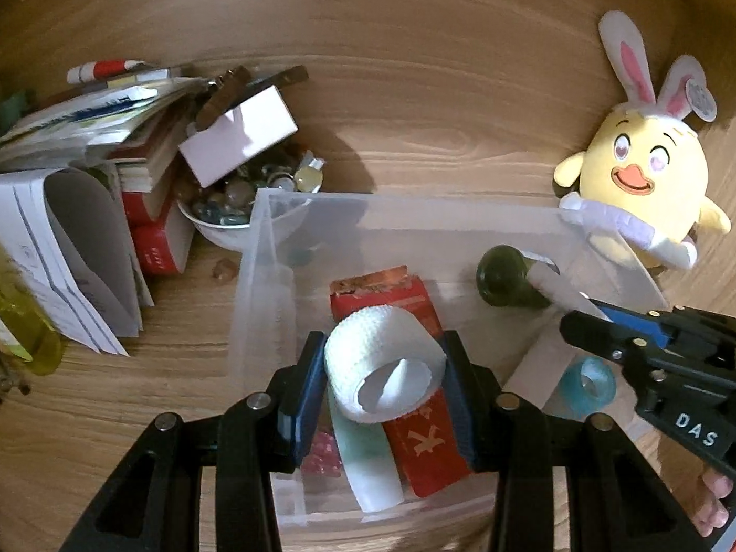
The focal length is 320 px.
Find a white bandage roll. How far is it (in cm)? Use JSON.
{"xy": [403, 375], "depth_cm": 10.9}
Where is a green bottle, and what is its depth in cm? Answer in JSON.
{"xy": [503, 283], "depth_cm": 19.9}
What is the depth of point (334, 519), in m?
0.119
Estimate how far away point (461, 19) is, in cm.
20.6
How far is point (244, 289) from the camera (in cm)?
11.7
